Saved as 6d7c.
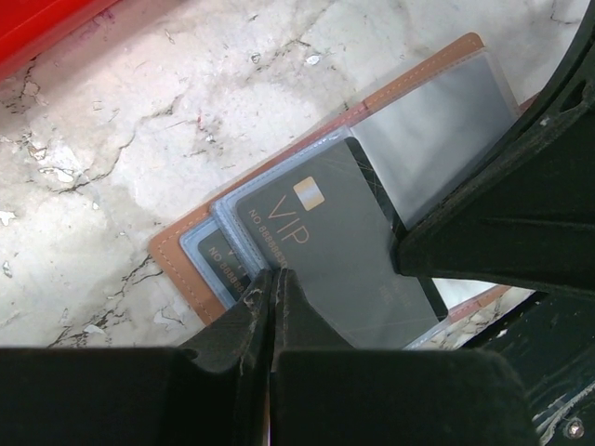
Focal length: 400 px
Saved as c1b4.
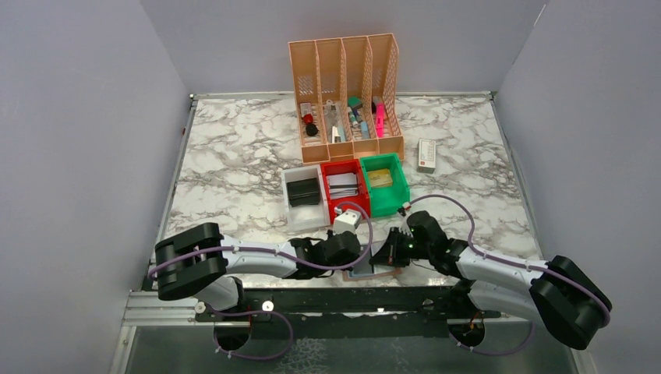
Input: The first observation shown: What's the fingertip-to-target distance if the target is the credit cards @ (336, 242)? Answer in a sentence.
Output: Measured at the fingertips, my distance to the credit cards @ (336, 242) is 3.1 cm.
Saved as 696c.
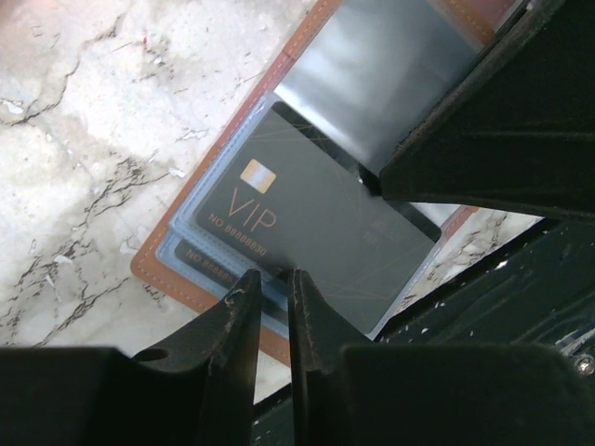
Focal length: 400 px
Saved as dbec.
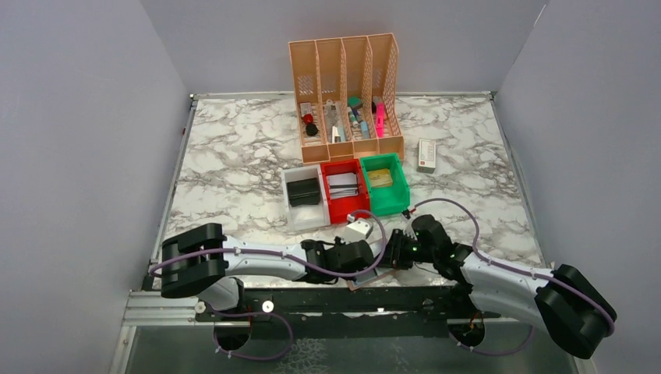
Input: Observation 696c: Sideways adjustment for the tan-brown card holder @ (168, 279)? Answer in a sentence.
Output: Measured left/right from the fingertips, the tan-brown card holder @ (168, 279) sits 4.4 cm to the left.
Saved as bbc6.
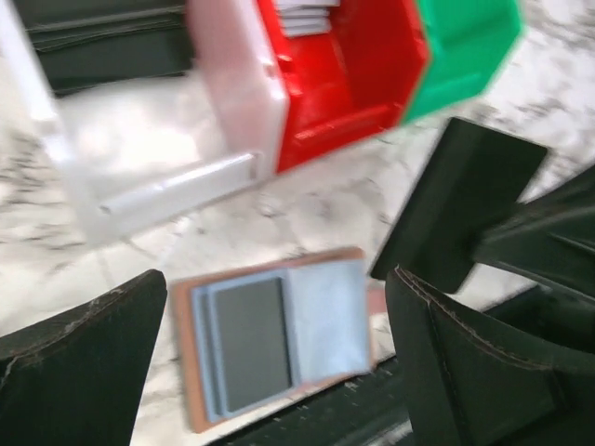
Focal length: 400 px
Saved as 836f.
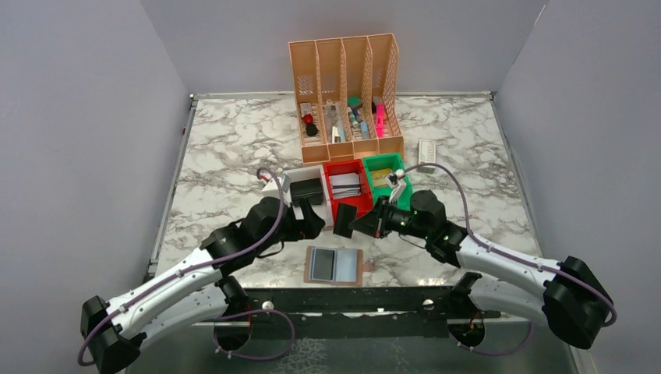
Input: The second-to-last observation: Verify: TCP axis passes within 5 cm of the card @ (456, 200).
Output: No.
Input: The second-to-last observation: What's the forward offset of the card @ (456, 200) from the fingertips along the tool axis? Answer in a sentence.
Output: Counting only the direction the gripper points, the card @ (456, 200) is ahead of the jaw tips by 4.3 cm.
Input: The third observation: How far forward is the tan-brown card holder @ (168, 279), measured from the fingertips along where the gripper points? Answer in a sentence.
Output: Only counting the approach direction, the tan-brown card holder @ (168, 279) is forward of the fingertip plane by 0.7 cm.
